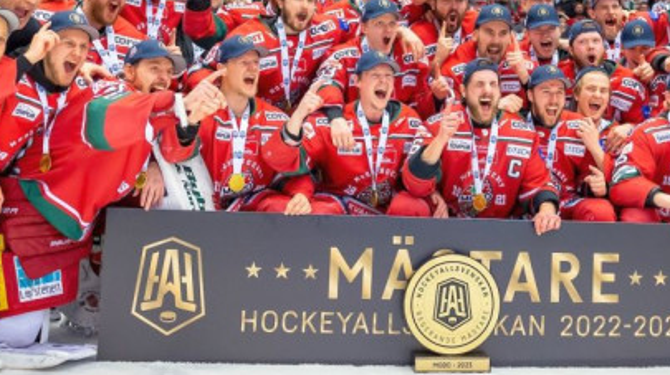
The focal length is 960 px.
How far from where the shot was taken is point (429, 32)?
7198mm

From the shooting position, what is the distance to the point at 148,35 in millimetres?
6780

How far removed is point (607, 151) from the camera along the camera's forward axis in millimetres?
5806

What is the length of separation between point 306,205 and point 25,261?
1379mm

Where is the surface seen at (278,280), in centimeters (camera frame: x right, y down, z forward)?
(-27, 45, 481)

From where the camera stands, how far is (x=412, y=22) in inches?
288

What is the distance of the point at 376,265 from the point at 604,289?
3.85ft

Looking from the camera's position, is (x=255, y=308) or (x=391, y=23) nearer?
(x=255, y=308)

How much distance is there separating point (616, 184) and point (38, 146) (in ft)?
10.1

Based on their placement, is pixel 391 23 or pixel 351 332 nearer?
pixel 351 332

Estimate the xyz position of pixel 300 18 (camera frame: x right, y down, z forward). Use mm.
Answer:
(-224, -1096, 6271)

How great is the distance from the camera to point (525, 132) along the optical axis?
213 inches

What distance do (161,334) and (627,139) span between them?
2.90 m

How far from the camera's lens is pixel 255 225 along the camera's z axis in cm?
479

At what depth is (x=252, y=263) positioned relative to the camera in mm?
4806

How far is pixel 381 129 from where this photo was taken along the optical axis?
214 inches

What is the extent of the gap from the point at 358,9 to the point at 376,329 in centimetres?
298

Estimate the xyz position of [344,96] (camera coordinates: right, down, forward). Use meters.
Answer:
(0.07, -0.59, 6.23)

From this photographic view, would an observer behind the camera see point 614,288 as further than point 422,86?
No

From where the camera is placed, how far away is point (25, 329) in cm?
498

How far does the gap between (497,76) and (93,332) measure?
268 cm
